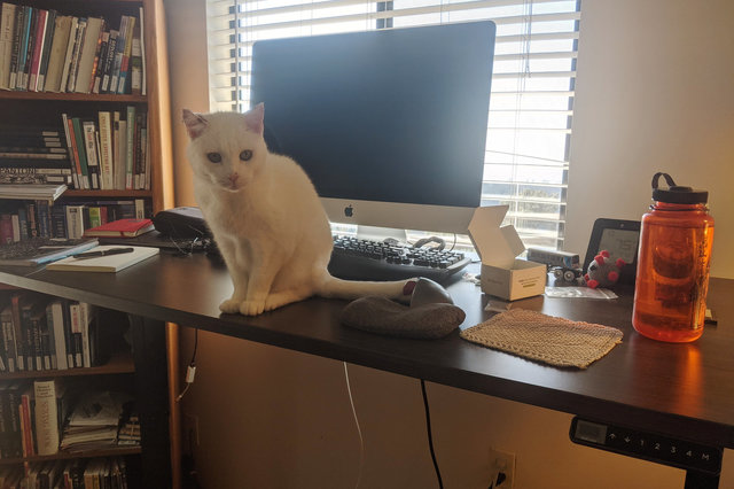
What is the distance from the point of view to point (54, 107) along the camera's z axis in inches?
66.5

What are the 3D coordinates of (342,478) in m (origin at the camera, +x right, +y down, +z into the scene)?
(-0.08, 0.74, 1.53)

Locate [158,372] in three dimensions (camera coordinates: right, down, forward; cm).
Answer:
(-51, 31, 119)

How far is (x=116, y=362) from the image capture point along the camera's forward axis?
5.22 feet

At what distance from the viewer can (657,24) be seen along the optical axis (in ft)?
3.54

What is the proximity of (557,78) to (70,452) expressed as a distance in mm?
1853

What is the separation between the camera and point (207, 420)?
1.83 meters

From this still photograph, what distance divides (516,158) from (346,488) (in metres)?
1.13

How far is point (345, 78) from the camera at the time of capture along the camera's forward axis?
3.70ft

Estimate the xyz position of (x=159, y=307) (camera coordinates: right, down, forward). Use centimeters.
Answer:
(-32, 10, 75)

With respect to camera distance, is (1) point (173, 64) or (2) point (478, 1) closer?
(2) point (478, 1)

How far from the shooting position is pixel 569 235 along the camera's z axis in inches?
49.0

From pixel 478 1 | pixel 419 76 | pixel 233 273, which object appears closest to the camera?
pixel 233 273

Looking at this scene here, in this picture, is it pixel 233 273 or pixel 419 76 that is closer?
pixel 233 273

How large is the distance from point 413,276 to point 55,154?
135 cm

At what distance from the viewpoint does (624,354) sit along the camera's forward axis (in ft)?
1.93

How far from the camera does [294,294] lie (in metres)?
0.80

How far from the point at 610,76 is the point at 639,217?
34 cm

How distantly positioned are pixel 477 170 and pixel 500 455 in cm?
77

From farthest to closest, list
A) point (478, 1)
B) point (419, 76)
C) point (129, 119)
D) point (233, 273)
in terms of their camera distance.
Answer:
point (129, 119), point (478, 1), point (419, 76), point (233, 273)

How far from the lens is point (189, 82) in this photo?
5.65ft

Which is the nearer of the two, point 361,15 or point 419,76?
point 419,76

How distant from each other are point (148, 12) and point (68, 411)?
4.31 ft
